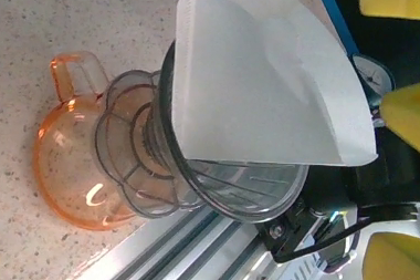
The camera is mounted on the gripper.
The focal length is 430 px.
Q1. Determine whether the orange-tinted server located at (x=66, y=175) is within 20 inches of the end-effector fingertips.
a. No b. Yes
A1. b. Yes

